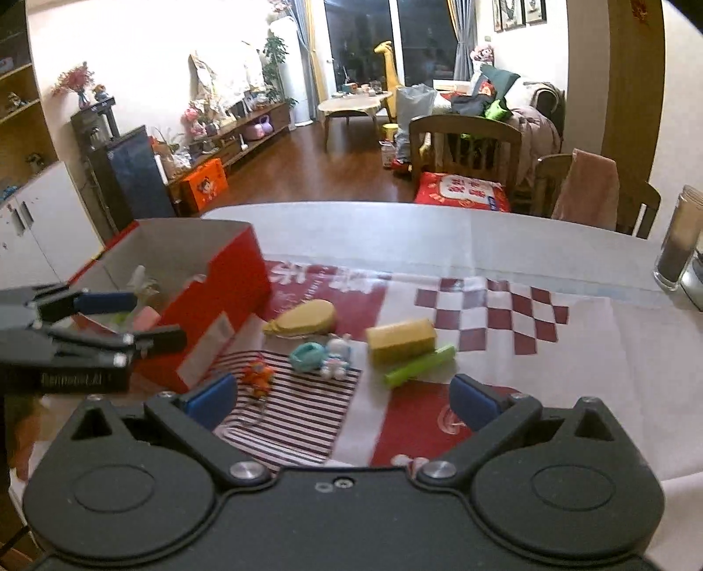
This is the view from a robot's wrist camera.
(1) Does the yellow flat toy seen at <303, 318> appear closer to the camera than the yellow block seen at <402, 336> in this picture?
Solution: No
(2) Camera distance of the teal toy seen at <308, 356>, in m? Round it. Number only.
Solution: 0.34
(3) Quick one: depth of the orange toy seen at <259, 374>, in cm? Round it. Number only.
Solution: 34
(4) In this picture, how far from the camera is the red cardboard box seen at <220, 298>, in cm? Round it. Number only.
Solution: 37
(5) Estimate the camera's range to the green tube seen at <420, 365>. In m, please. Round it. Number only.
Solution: 0.32
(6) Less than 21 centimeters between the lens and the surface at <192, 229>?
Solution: No
